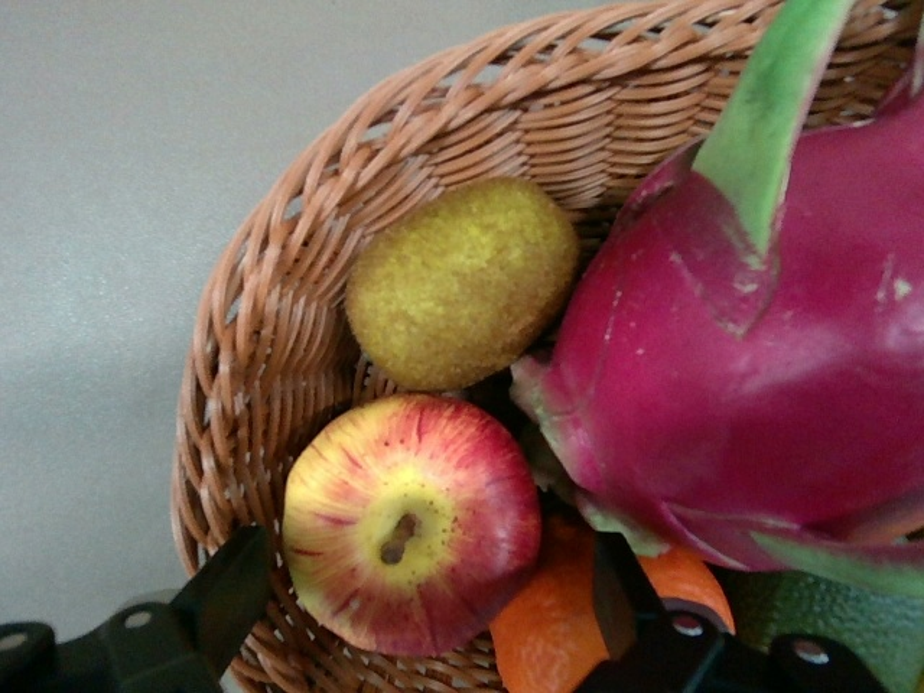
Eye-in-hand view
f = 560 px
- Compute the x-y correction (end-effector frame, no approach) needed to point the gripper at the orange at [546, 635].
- 0.032 meters right, 0.012 meters down
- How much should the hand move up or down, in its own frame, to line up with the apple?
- 0.021 meters up
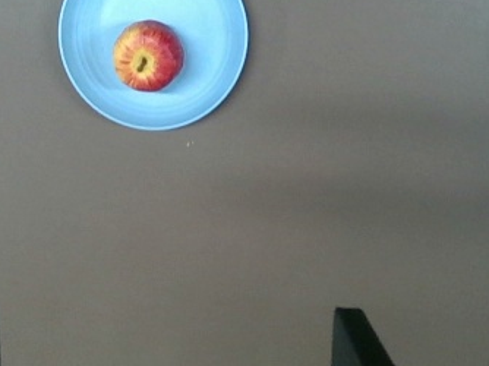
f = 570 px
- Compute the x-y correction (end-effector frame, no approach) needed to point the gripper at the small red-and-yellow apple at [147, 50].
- 0.045 meters left, 0.102 meters up
